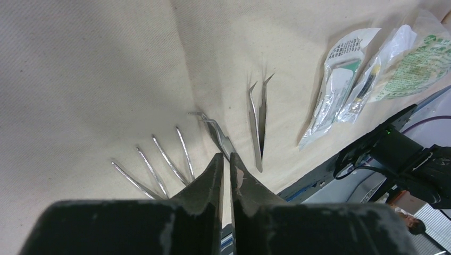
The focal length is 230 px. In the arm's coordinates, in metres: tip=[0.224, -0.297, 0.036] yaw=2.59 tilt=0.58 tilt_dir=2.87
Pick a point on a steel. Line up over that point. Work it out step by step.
Steel: pixel (149, 193)
Spot straight below the gripper: (209, 136)
Offset right in the image ≈ -0.051 m
Offset up in the image ≈ -0.032 m
Image right, in the arm's axes = (cos(yaw), sin(yaw)) = (cos(2.59), sin(2.59)) = (-0.852, 0.524)
Image up, in the arm's axes = (-sin(yaw), cos(yaw)) = (-0.524, -0.852)
Move = offset right × image right + offset up × image up = -0.051 × (-0.852, 0.524) + (-0.032) × (-0.524, -0.852) = (0.060, 0.001) m
Goal = tip + move = (0.224, -0.297) + (0.060, 0.001) = (0.284, -0.296) m
Distance to move = √(0.060² + 0.001²) = 0.060 m
Lined up to begin with (within 0.02 m)? 0.060 ≥ 0.02, so no
